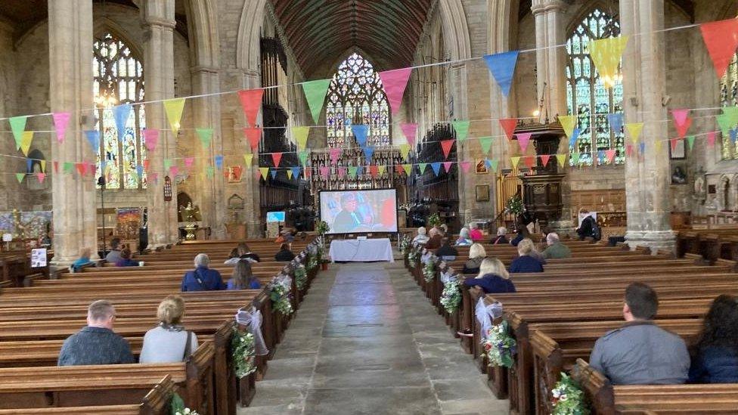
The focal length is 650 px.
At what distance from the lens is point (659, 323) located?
4.58 meters

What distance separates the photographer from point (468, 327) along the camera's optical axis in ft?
24.7

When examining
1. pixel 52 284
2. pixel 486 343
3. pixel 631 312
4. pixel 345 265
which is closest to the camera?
pixel 631 312

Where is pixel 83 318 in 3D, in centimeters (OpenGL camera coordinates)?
(-266, -104, -606)

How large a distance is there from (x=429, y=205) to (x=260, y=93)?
1962 cm

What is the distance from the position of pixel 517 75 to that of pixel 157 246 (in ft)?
51.6

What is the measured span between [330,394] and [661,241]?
8.20m

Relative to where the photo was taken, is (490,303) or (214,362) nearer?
(214,362)

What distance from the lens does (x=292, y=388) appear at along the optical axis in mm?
6316

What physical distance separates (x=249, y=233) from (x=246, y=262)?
53.1ft

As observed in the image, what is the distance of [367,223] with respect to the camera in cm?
2091

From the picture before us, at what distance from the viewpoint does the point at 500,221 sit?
22047mm

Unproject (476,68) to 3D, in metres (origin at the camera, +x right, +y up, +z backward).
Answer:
(3.91, 5.05, -23.62)

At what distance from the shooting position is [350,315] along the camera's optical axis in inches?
404

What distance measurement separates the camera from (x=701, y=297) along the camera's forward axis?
5.94 m

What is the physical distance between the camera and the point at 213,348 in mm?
4617

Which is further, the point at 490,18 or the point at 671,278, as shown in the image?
the point at 490,18

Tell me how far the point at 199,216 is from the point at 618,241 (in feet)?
46.8

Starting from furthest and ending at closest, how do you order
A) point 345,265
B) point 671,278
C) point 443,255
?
point 345,265
point 443,255
point 671,278

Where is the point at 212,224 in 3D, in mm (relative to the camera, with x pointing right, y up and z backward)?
(-5547, -615, -23016)

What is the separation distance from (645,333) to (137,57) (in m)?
28.4

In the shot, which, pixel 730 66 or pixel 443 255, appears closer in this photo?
pixel 443 255

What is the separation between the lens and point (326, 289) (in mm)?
13492
